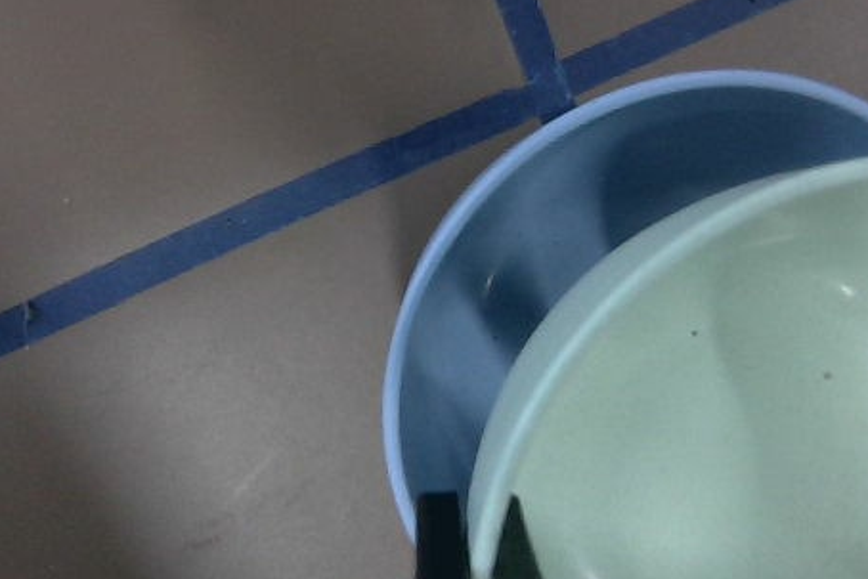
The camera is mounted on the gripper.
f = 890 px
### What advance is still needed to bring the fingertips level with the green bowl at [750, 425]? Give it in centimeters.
around 2.4 centimetres

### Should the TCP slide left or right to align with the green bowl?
right

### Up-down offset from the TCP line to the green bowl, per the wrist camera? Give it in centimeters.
1.5 centimetres up

